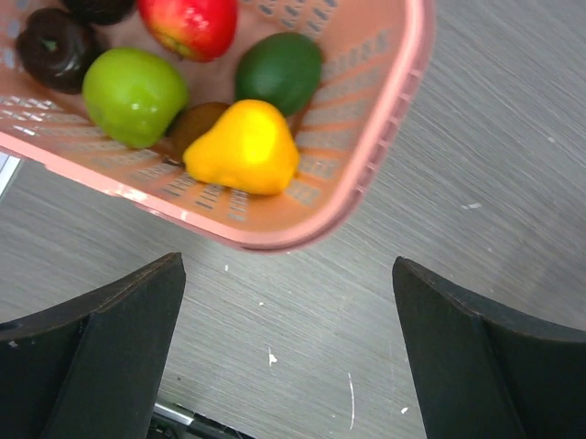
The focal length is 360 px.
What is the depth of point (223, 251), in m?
0.38
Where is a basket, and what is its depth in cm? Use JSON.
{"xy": [375, 41], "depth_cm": 23.3}
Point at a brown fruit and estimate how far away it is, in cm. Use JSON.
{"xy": [196, 121], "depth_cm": 30.0}
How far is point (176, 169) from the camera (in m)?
0.29
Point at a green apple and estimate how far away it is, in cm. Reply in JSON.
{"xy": [135, 93], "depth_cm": 26.2}
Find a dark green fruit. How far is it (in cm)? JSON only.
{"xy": [104, 13], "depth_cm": 28.7}
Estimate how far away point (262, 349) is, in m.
0.41
